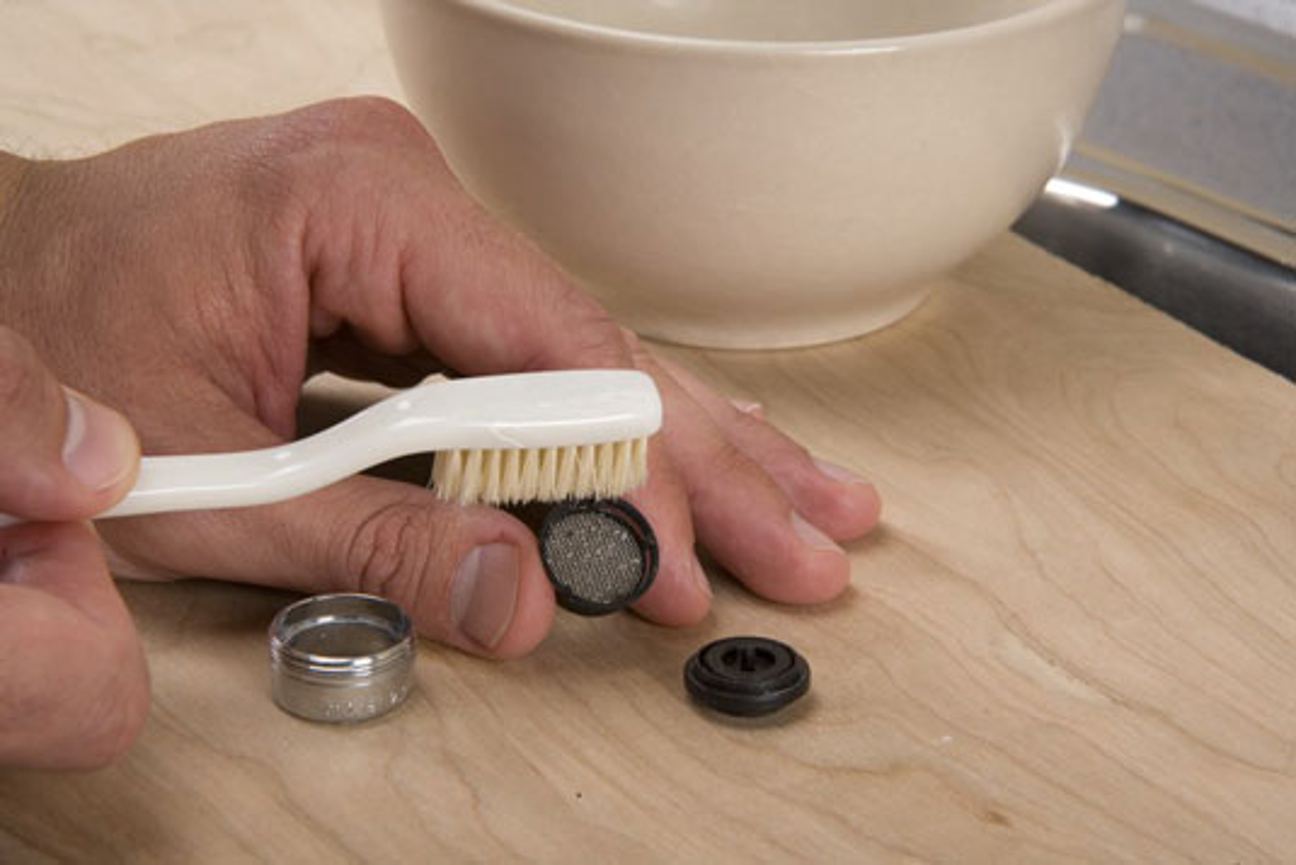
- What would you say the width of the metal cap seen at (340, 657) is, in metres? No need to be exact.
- About 0.02 metres.
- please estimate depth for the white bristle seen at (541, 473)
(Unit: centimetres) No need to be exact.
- About 47 centimetres.
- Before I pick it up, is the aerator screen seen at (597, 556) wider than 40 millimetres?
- No.
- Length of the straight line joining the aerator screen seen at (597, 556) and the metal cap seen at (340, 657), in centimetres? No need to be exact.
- About 5 centimetres.
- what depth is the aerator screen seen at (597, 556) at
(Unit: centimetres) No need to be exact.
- About 47 centimetres.
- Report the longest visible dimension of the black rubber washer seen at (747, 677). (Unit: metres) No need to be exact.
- About 0.02 metres.
